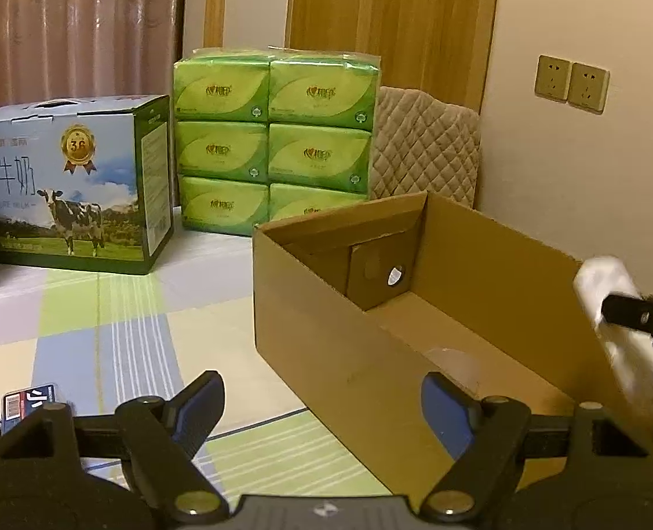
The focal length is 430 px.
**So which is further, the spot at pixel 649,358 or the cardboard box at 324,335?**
cardboard box at 324,335

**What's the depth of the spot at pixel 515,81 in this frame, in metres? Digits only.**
0.829

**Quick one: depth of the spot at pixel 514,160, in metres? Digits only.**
0.885

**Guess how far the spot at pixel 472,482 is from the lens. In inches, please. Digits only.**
2.5

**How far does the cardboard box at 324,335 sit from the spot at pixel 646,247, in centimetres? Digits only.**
70.6

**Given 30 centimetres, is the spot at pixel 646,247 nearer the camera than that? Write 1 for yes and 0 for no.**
0

